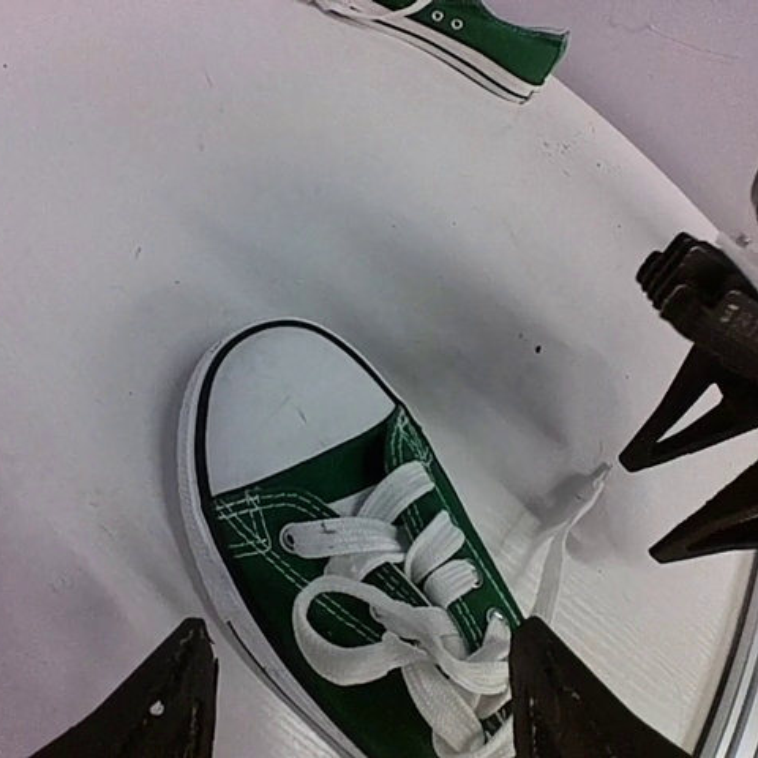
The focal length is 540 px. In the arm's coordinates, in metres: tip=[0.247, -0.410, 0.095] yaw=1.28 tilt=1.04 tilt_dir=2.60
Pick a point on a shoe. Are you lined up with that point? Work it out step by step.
Shoe: at (352, 580)
Where the gripper would land if it went straight down: (286, 647)
Gap right in the picture: about 0.012 m
Gap up in the picture: about 0.019 m
Picture right, in the arm's axes = (cos(yaw), sin(yaw)) = (cos(1.28), sin(1.28)) = (0.287, 0.958)
Picture up, in the arm's axes = (-sin(yaw), cos(yaw)) = (-0.958, 0.287)
Move = gap right * picture right + gap up * picture up = 0.012 * (0.287, 0.958) + 0.019 * (-0.958, 0.287) = (-0.015, 0.017) m
New position = tip + move = (0.247, -0.410) + (-0.015, 0.017) = (0.232, -0.393) m
Distance to move = sqrt((-0.015)^2 + 0.017^2) = 0.023 m
Lined up (within 0.02 m)? 0.023 >= 0.02, so no
